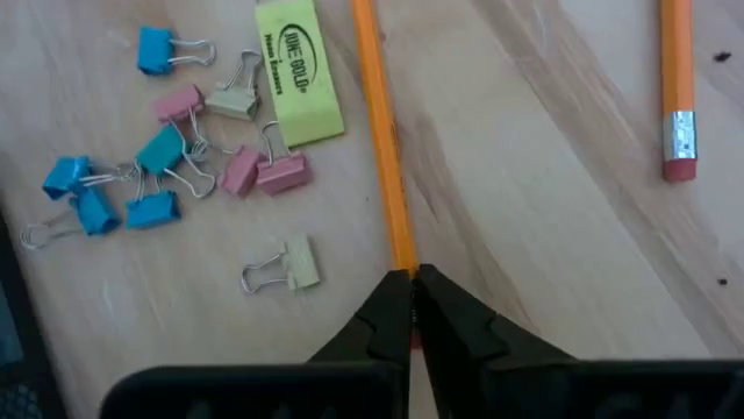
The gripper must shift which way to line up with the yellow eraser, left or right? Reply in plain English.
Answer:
That's left.
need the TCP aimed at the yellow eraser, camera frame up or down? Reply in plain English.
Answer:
Up in the wrist-cam view.
